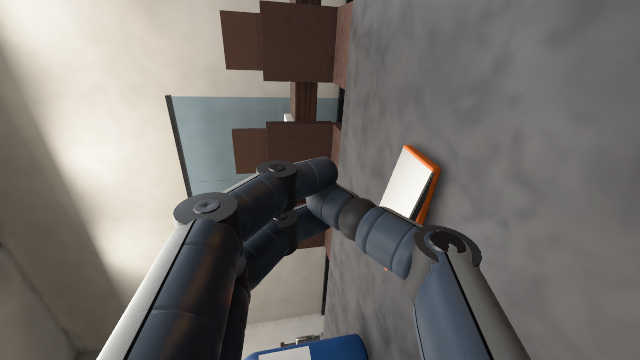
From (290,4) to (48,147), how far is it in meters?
2.90

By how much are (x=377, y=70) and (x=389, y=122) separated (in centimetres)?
6.3

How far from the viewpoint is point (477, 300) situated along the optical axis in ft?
0.20

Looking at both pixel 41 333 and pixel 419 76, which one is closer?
pixel 419 76

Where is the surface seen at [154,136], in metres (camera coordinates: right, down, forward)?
(-1.787, -0.470, 2.788)

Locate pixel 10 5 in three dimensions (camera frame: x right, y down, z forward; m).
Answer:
(-2.511, -1.416, 2.095)

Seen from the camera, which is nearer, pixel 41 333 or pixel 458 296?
pixel 458 296

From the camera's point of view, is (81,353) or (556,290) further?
(81,353)

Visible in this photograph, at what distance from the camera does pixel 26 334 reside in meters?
3.23

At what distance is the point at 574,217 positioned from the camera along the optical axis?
10.5cm

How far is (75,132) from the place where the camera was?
2615mm

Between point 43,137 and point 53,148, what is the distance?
0.410ft

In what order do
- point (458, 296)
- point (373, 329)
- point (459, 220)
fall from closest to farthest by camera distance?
1. point (458, 296)
2. point (459, 220)
3. point (373, 329)

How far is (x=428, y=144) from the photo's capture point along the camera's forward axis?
0.639 feet

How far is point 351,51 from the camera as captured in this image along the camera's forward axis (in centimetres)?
34.5

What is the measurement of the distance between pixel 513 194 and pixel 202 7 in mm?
2970

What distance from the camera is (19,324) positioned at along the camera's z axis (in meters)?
3.15

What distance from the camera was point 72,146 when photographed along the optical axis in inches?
105.08

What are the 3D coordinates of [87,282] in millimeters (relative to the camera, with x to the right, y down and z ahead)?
(-3130, 1380, 3476)

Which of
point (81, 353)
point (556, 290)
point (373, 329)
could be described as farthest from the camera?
point (81, 353)

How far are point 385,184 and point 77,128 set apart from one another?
346.8 cm

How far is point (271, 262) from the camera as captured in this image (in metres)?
0.10

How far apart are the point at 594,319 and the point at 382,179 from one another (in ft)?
0.61
